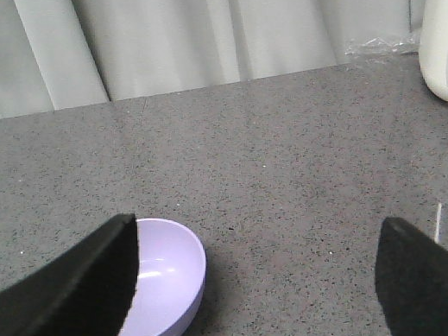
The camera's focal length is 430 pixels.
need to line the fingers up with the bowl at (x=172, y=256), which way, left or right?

Left.

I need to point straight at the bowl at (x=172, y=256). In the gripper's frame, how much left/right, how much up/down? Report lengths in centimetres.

8 cm to the left / 18 cm down.

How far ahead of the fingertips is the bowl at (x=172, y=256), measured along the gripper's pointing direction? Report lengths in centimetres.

24 cm.

